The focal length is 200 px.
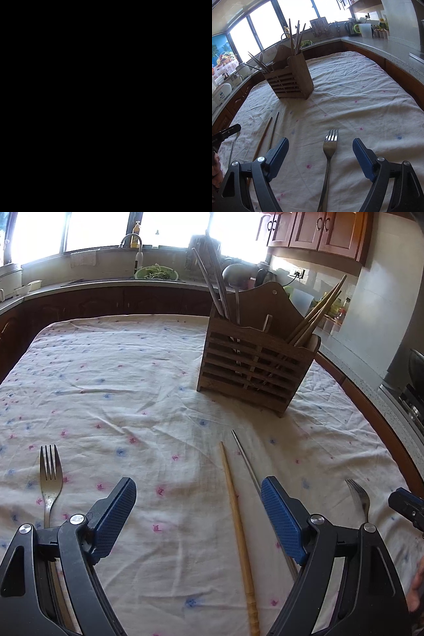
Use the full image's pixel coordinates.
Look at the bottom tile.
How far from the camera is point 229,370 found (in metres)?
0.278

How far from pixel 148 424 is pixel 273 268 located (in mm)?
2111

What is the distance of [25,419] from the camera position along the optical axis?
0.182m

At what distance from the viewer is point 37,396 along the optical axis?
0.702 ft

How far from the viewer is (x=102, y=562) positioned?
11.5cm

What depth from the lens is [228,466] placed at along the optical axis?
0.217 m

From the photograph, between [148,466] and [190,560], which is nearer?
[190,560]

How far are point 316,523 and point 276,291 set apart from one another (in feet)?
0.969

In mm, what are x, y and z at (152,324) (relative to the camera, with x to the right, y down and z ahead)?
(-146, -252, 448)

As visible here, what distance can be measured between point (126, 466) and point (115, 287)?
3.835 ft

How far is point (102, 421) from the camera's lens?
21.7 centimetres

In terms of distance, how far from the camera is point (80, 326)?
0.393m

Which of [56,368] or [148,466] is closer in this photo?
[148,466]

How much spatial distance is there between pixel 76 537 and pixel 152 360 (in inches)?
12.92

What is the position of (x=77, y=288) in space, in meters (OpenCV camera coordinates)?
(-0.758, -0.800, 0.773)

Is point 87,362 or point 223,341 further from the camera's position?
point 87,362

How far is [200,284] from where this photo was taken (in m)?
1.064

